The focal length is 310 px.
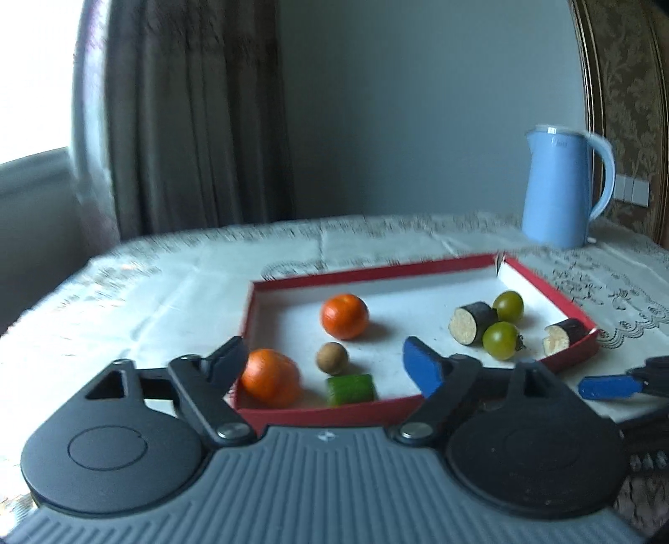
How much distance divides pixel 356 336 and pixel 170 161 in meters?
0.75

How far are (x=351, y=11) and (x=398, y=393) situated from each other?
1.43 m

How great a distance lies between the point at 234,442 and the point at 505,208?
51.27 inches

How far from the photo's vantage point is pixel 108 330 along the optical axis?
0.30m

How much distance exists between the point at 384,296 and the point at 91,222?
2.497ft

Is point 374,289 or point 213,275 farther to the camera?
point 213,275

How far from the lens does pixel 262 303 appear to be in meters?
0.34

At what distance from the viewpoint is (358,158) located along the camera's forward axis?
4.036 ft

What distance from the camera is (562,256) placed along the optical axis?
1.434 ft

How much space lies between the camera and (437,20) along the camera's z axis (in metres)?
0.93

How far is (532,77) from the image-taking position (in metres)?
0.88

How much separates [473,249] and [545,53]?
3.677 feet

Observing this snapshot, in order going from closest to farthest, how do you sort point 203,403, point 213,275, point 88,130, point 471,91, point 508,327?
point 203,403
point 508,327
point 213,275
point 88,130
point 471,91

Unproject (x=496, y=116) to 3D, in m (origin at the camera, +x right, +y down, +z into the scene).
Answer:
(0.662, -0.582, 0.984)

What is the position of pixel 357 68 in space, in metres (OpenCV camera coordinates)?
(0.125, -0.814, 1.101)

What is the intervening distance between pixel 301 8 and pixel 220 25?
20.24 inches

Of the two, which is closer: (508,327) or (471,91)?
(508,327)

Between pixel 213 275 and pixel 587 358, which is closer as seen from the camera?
pixel 587 358

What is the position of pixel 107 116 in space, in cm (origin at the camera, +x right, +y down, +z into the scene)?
(-53.9, -36.5, 55.8)

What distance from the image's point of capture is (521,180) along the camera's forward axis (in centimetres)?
103.0

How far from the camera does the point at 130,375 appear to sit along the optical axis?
83 mm

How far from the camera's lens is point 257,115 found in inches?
44.48

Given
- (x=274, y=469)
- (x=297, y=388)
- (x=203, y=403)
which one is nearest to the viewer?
(x=274, y=469)
